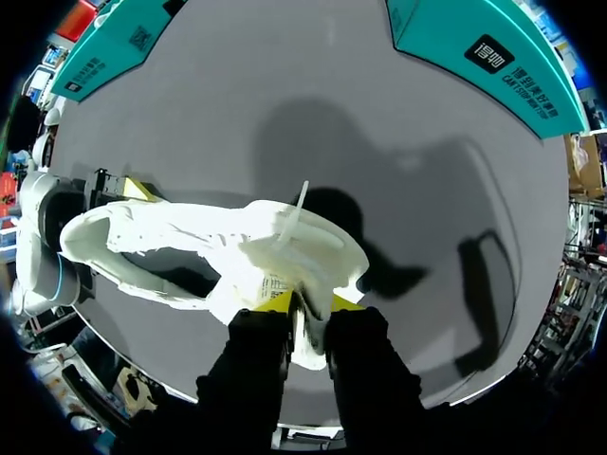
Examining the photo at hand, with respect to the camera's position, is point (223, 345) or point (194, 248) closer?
point (194, 248)

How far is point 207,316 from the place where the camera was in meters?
0.203

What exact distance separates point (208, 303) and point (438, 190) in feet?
0.883

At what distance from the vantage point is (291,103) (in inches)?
7.08

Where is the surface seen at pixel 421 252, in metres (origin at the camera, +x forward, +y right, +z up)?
(0.187, 0.123, -0.036)

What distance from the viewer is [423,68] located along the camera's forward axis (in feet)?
0.543

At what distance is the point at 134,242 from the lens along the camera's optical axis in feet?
0.569

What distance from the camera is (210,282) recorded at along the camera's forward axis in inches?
7.66

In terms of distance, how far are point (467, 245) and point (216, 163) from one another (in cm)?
30.0

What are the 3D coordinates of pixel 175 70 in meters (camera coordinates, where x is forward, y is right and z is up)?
(0.180, -0.184, 0.210)

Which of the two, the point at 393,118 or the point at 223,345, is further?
the point at 223,345

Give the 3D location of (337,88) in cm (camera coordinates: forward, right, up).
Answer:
(17.6, 3.3, 13.5)

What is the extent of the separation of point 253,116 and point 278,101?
29mm

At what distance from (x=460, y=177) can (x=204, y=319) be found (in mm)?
350

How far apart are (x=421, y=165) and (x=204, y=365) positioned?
0.390 metres

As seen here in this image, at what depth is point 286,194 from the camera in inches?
7.39

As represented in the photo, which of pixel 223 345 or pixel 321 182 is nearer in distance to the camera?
pixel 321 182

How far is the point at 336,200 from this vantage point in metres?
0.186

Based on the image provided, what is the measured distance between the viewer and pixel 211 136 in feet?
0.611

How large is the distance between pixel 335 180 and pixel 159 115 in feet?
0.794

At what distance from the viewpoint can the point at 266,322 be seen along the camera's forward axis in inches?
3.22
